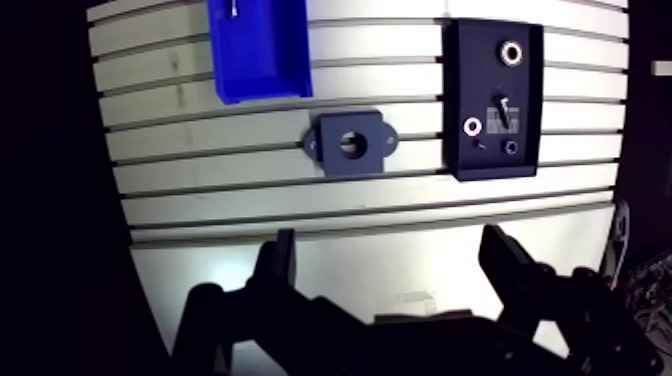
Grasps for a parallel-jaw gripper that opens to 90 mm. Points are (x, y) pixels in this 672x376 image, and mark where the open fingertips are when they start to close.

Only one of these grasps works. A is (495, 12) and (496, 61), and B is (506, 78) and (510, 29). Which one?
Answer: B

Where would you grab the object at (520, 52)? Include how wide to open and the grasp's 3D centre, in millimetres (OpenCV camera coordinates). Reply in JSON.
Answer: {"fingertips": [[509, 74], [510, 33]], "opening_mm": 57, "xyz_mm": [250, -182, 440]}

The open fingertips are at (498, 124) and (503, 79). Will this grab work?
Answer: No

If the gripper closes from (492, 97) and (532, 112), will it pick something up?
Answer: No

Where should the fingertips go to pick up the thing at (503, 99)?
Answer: [[491, 117], [516, 105]]

